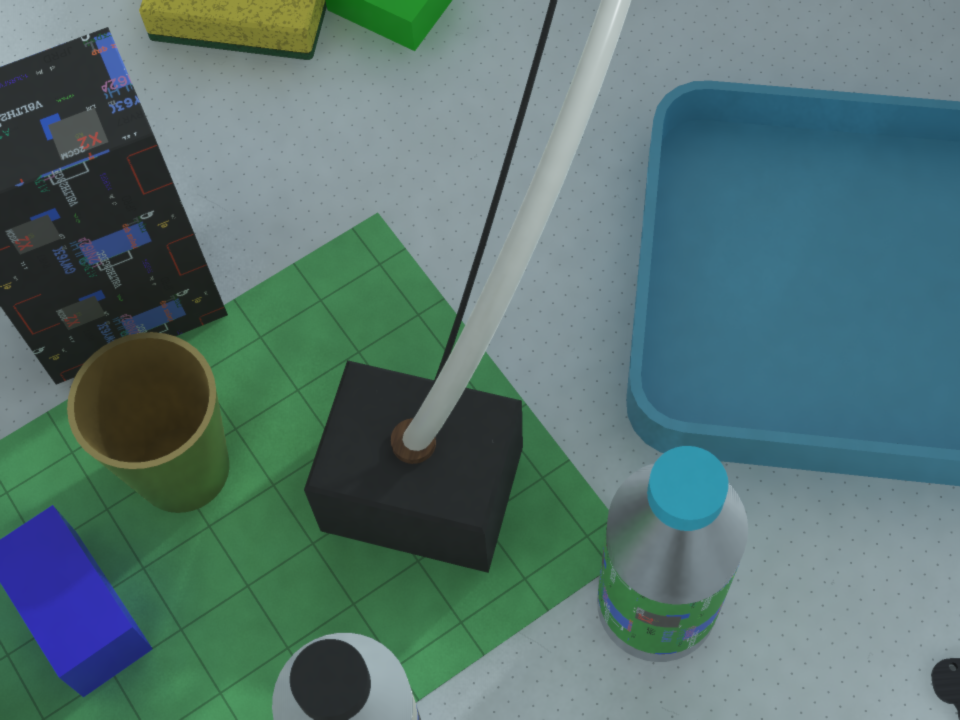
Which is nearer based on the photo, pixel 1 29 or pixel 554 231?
pixel 554 231

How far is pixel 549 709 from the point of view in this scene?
0.698 meters

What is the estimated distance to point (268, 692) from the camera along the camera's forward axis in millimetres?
704

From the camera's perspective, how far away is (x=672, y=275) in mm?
790

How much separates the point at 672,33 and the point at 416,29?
148 millimetres

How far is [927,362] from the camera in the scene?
76.4 centimetres

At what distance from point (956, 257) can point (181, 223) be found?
40.2cm

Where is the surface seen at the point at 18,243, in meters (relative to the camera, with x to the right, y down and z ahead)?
(-0.204, -0.052, 0.660)

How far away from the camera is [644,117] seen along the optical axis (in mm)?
837

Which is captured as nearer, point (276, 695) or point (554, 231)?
point (276, 695)

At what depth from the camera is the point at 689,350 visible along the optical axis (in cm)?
77.1

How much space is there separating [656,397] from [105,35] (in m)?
0.319

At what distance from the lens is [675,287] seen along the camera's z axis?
78.7 centimetres

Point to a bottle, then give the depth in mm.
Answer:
(343, 682), 569 mm

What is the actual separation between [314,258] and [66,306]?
5.60 inches

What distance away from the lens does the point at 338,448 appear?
688 mm

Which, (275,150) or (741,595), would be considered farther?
(275,150)

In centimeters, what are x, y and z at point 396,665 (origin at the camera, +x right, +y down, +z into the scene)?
(-3.4, 12.5, 60.9)
